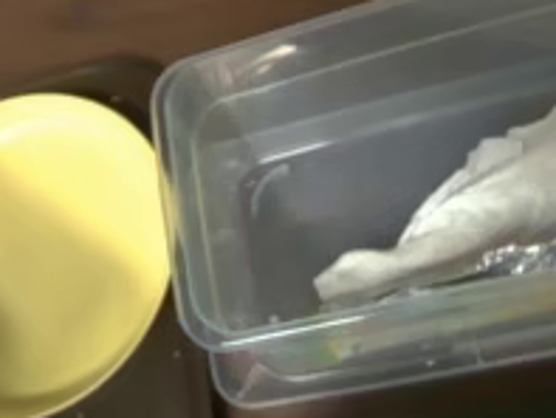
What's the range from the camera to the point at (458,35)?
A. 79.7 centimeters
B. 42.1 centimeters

B.

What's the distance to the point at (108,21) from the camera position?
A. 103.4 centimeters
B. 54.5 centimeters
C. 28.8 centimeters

B.

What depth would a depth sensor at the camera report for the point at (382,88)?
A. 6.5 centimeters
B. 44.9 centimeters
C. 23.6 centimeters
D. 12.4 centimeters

B.

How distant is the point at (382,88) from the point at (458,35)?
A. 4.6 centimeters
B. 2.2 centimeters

A.

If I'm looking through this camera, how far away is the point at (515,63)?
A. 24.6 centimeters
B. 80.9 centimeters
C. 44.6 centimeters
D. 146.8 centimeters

C.

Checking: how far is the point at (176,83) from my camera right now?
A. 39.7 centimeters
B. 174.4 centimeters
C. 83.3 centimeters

A.

